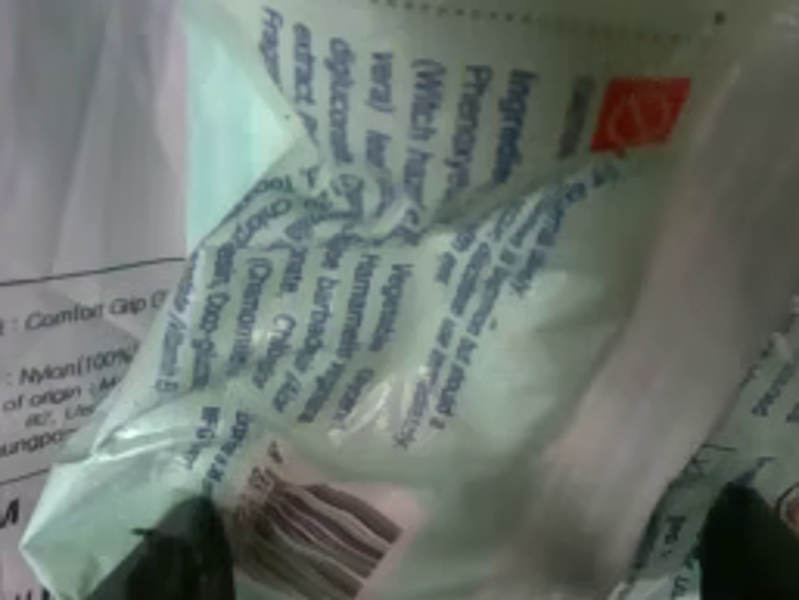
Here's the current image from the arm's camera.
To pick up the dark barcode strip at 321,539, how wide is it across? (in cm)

The span of the dark barcode strip at 321,539 from edge to edge is 1.1 cm.

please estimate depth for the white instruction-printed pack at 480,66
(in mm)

The white instruction-printed pack at 480,66 sits 63 mm from the camera.

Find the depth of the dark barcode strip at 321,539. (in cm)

Looking through the camera, the dark barcode strip at 321,539 is about 8.2 cm away.

